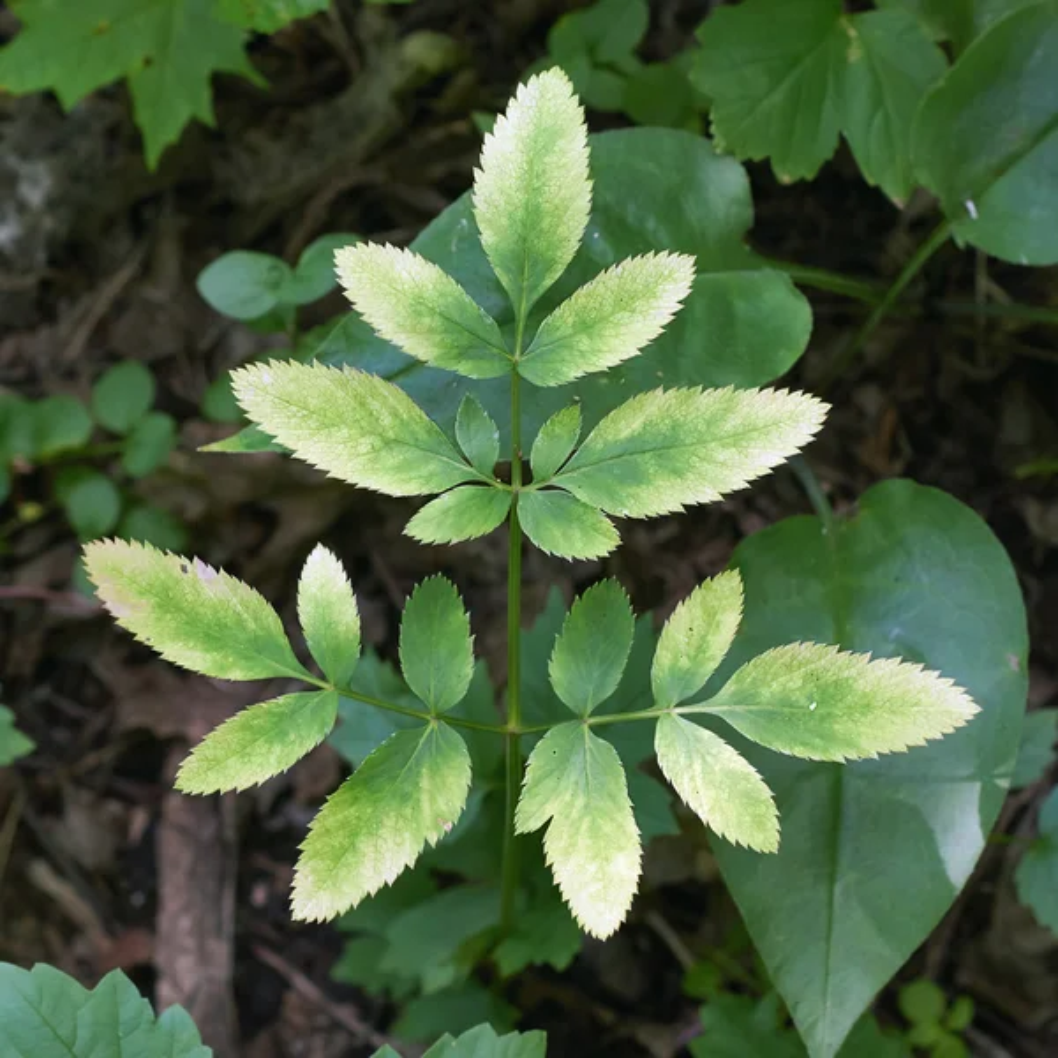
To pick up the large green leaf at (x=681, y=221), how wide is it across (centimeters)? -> Probably around 5.6 centimeters.
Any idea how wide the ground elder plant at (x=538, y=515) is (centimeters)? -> About 14.8 centimeters across.
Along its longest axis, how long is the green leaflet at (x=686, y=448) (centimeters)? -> I make the green leaflet at (x=686, y=448) about 4.8 centimeters.
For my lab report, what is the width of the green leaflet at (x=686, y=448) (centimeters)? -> My estimate is 1.9 centimeters.
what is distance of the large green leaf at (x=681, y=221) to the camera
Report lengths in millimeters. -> Depth: 368 millimeters.
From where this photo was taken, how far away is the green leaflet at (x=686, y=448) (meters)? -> Close to 0.277 meters.
